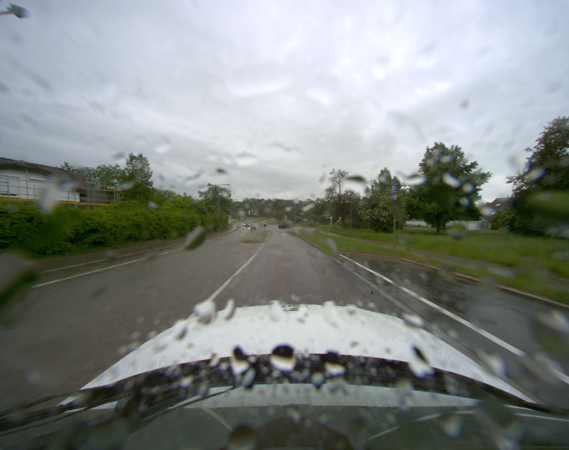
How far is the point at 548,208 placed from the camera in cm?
1946

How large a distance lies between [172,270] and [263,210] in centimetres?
1271

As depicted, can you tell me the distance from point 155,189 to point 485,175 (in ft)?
97.5

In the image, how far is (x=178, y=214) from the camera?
22.4m

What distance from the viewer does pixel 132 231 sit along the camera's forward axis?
14.7 meters

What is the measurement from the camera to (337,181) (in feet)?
108

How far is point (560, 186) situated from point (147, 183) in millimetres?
34602

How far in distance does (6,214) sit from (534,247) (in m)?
21.9

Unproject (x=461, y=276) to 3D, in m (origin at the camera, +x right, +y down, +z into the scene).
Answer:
(4.66, 1.40, 5.72)

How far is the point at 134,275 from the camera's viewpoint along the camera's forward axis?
22.6 ft

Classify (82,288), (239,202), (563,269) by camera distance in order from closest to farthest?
(82,288), (563,269), (239,202)

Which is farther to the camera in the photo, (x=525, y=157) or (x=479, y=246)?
(x=525, y=157)

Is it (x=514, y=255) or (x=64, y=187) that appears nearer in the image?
(x=514, y=255)

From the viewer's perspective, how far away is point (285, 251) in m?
12.6

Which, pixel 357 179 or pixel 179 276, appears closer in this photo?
pixel 179 276

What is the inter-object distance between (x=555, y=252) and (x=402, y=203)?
42.5 feet

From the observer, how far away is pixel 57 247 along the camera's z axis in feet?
31.4

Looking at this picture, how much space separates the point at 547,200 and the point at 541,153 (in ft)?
23.2

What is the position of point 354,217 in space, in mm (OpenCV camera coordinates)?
(9287, -844, 29756)

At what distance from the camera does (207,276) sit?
663cm

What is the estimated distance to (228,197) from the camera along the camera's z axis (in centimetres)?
6854

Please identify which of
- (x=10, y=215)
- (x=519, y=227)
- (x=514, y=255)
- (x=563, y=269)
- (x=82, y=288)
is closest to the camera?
(x=82, y=288)

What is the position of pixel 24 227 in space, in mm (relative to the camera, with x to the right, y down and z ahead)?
(-10307, 146, 8307)
